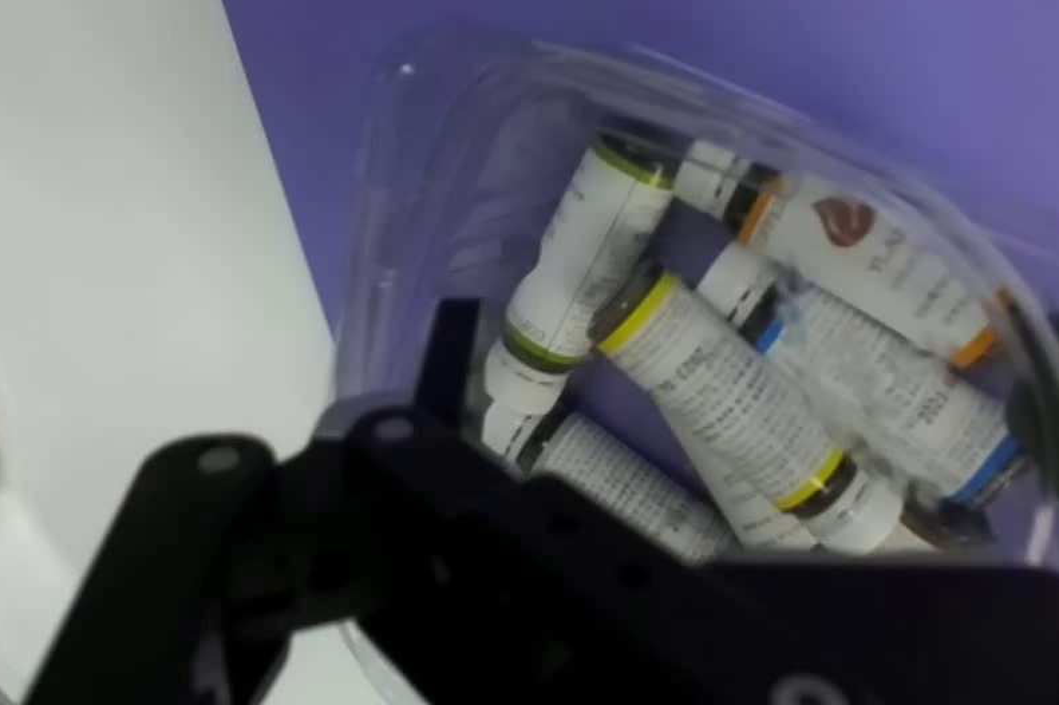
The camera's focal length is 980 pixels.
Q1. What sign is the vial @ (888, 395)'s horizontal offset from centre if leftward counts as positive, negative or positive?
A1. Negative.

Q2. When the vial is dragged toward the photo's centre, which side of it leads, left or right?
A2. Left.

